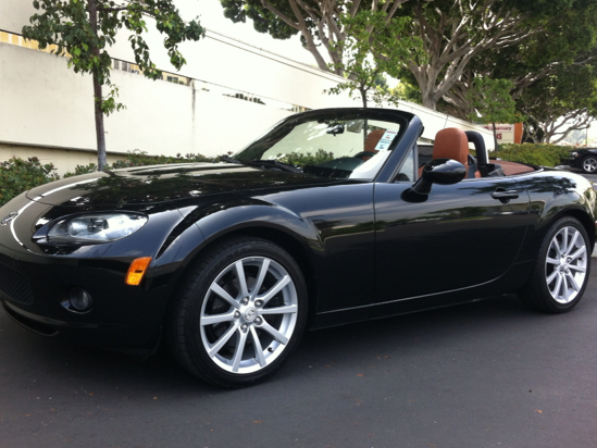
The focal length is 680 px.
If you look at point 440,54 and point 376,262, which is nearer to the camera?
point 376,262

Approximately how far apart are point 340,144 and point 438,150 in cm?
84

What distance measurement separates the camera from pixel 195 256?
309 cm

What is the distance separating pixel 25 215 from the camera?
3392 mm

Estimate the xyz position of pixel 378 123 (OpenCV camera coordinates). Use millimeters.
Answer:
(516, -646, 4337)

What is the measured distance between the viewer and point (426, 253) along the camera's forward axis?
13.0ft

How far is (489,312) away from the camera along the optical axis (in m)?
5.16

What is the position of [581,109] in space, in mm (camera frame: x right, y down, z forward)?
(21888, -8886, 52464)

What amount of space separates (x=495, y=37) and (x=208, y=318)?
88.2ft

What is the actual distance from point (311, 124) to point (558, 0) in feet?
66.3

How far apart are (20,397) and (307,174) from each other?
191cm

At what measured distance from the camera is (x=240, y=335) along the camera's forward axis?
328 centimetres

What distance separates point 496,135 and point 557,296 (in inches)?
1100

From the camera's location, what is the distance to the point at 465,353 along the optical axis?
4.11 meters

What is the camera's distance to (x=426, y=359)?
13.0 ft

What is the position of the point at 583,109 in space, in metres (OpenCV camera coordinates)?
(22.18, -8.93, 52.75)

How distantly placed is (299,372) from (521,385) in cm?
118

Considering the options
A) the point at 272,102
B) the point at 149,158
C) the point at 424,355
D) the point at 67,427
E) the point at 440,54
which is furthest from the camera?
the point at 440,54

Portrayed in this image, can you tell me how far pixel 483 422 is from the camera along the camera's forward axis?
3105 mm

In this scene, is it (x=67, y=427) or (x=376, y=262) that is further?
(x=376, y=262)

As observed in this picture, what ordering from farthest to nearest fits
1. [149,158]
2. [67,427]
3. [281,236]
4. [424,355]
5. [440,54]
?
[440,54] > [149,158] > [424,355] > [281,236] > [67,427]

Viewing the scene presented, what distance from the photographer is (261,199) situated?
11.1 ft

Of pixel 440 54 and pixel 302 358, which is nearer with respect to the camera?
pixel 302 358
